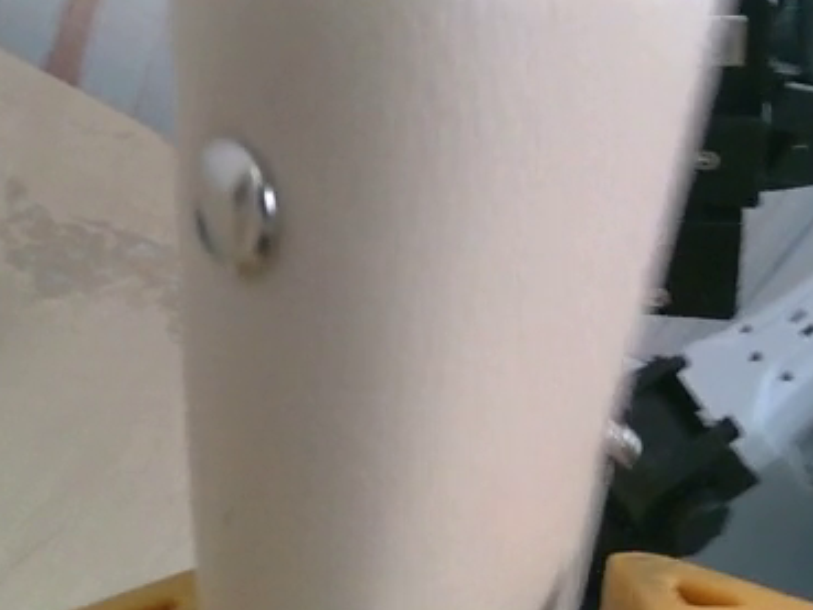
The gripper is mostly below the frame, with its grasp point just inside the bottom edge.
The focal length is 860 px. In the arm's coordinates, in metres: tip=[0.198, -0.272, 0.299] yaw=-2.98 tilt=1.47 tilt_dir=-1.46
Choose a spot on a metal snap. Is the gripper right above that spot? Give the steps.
Metal snap: at (239, 201)
Spot straight below the gripper: below the image
Offset right in the image ≈ -0.034 m
Offset up in the image ≈ -0.018 m, ignoring height (the point only appears above the landing spot because of the viewpoint)
Image right, in the arm's axes = (cos(yaw), sin(yaw)) = (cos(-2.98), sin(-2.98)) = (-0.987, -0.161)
Image up, in the arm's axes = (-sin(yaw), cos(yaw)) = (0.161, -0.987)
Move = offset right · image right + offset up · image up = -0.034 · (-0.987, -0.161) + (-0.018) · (0.161, -0.987) = (0.031, 0.023) m
Goal = tip + move = (0.198, -0.272) + (0.031, 0.023) = (0.229, -0.249) m
Length of the move = √(0.031² + 0.023²) = 0.039 m
Lined up (within 0.02 m)? 0.039 ≥ 0.02, so no
